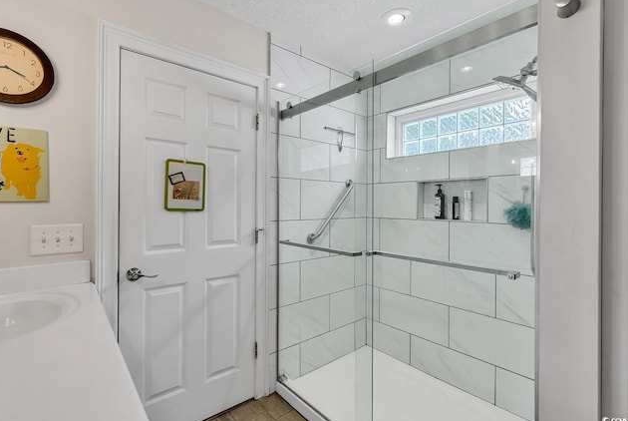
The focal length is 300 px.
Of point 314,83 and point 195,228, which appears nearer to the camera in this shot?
point 195,228

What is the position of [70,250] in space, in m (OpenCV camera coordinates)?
(-1.05, 0.17, 1.29)

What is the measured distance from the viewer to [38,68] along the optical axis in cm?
121

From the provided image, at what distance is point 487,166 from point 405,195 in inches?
22.4

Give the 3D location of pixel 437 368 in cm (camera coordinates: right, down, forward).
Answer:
(84, 107, 205)

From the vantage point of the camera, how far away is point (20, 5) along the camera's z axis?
3.88 feet

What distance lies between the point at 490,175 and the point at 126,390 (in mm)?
1974

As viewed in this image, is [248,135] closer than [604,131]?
No

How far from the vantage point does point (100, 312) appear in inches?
36.5

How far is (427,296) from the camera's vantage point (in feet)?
6.95

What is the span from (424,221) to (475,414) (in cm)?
117

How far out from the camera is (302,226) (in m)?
1.99

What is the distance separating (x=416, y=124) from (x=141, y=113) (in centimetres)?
179

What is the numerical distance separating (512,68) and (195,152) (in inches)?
70.1

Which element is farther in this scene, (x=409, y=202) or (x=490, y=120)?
(x=409, y=202)

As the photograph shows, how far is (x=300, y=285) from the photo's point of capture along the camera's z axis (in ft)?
6.51

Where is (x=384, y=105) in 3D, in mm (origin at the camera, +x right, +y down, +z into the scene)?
(499, -746, 2137)

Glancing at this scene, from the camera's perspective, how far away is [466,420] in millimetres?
1703

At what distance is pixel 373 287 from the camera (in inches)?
77.8

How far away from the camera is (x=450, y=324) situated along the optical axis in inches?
78.8

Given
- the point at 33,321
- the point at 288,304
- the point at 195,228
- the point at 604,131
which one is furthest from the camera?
the point at 288,304

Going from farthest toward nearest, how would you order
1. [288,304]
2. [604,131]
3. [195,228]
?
[288,304] → [195,228] → [604,131]

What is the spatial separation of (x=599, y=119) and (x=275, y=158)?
65.6 inches
